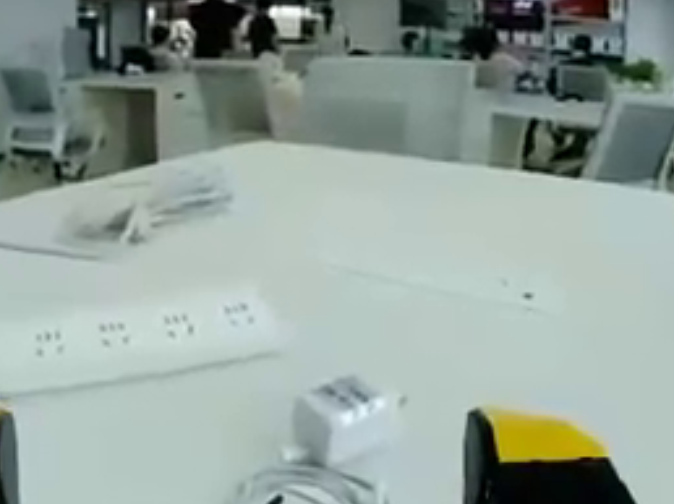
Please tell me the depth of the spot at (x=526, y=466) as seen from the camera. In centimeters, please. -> Roughly 9.3 centimeters
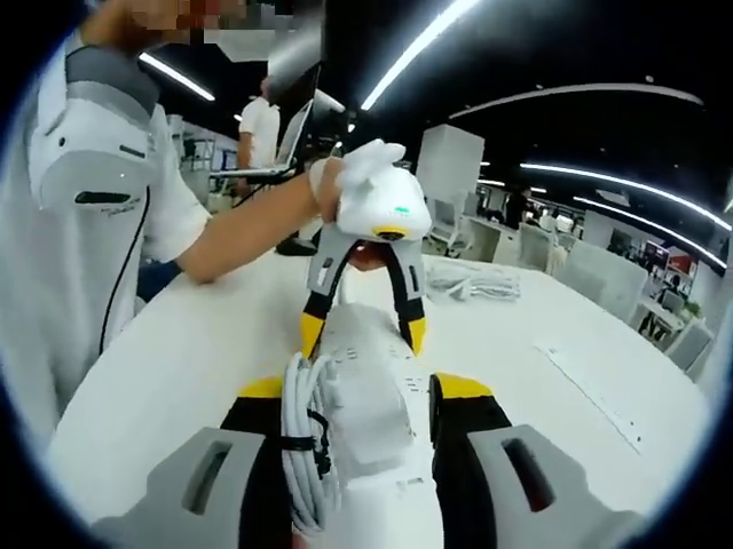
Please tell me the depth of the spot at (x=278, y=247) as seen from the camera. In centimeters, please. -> Roughly 51.3 centimeters
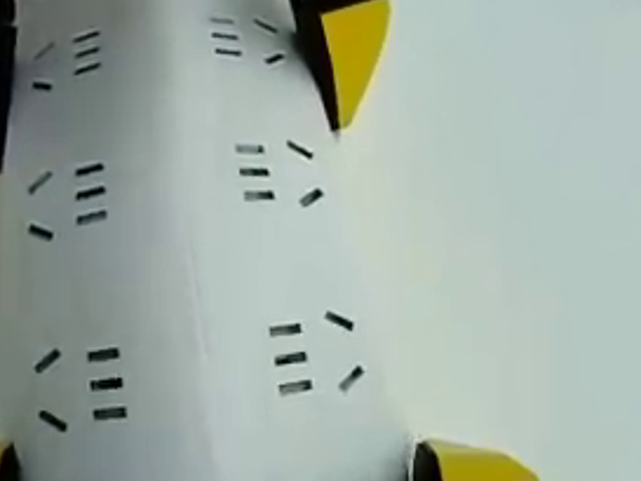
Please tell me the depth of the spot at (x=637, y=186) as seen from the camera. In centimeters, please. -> Roughly 19.2 centimeters
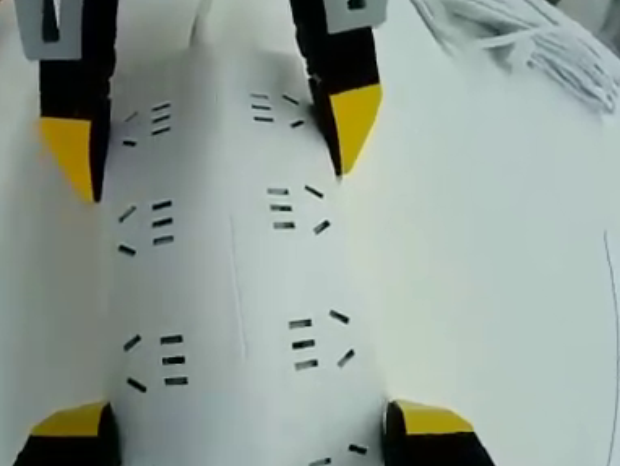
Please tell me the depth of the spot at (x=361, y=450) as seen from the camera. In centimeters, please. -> Roughly 9.4 centimeters
